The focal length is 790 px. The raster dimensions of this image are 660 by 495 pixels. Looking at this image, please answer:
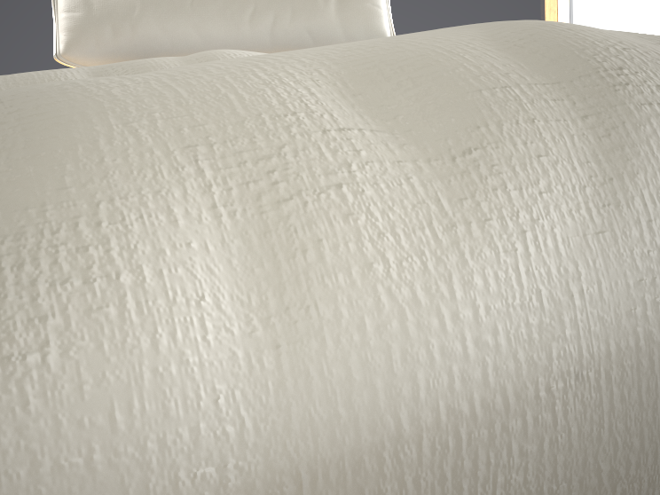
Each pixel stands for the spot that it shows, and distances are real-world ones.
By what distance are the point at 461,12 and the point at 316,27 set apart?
199 cm

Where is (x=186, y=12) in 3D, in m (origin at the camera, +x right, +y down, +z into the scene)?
(-0.23, -0.38, 1.26)

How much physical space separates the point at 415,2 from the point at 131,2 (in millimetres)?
1927

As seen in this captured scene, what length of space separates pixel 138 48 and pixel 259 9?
0.21m

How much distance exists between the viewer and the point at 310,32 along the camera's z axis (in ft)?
4.26

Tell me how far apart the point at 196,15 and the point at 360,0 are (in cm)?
27

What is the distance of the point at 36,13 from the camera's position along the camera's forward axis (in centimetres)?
220

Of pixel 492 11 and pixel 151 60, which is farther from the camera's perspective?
pixel 492 11

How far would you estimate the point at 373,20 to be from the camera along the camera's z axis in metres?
1.32

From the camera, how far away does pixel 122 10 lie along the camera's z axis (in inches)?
49.0

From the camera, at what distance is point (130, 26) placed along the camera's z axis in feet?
4.08

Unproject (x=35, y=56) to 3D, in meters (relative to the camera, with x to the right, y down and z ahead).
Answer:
(-0.84, -0.54, 2.21)

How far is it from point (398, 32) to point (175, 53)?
1808 mm

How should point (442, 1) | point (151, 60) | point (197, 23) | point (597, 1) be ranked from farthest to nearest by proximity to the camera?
point (597, 1) → point (442, 1) → point (197, 23) → point (151, 60)

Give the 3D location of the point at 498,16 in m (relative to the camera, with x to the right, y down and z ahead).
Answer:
(0.69, -0.95, 3.24)

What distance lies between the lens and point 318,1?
1.29 metres

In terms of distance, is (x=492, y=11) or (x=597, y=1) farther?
(x=597, y=1)

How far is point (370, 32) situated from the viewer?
1321 mm

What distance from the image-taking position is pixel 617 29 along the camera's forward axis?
3.68 meters

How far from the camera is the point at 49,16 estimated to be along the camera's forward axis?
222 centimetres

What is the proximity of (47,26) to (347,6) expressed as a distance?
4.14ft

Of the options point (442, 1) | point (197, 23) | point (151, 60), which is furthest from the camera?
point (442, 1)
